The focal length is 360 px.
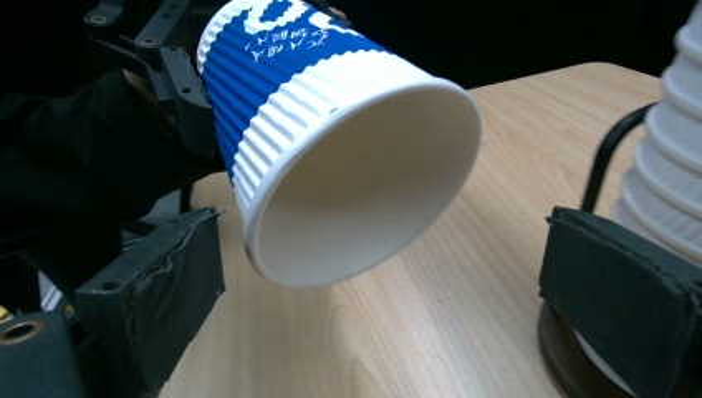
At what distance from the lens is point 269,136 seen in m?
0.089

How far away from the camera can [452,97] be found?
94 mm

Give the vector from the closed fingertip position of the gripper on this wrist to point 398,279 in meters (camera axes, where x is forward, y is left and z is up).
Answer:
(0.149, -0.026, -0.052)

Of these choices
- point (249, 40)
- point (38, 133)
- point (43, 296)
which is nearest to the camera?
point (249, 40)

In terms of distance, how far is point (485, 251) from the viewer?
0.271 m

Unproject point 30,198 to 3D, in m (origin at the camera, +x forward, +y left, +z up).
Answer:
(0.295, 0.264, 0.000)

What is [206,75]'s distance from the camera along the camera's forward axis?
4.92 inches

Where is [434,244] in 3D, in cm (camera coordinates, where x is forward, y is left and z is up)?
(28.4, -6.6, -3.6)

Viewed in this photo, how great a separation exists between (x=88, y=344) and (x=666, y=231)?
16.9cm

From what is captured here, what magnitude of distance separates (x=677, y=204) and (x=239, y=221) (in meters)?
0.314

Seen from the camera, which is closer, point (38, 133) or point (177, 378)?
point (177, 378)

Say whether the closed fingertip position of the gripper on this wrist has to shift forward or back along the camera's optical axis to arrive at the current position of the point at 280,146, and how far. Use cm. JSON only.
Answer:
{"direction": "back", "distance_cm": 2.8}

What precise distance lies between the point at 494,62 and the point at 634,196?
3.941ft

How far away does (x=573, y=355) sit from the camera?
0.188 m

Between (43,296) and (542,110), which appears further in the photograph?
(43,296)

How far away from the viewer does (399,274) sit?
26.4 centimetres

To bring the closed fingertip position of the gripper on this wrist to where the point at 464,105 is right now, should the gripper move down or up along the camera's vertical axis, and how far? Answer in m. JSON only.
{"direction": "up", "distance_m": 0.032}

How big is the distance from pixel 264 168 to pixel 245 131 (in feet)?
0.054

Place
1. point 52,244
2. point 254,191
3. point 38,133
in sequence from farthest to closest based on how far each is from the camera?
point 52,244
point 38,133
point 254,191

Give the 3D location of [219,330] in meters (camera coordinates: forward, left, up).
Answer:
(0.245, 0.089, -0.090)

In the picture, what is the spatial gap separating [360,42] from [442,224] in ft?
0.736

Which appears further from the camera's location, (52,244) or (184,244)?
(52,244)

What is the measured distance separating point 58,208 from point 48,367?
1.071 ft

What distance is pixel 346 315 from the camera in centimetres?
24.1

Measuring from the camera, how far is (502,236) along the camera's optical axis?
0.281m

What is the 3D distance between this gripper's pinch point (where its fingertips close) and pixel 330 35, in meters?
0.056

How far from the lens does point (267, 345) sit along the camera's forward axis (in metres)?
0.232
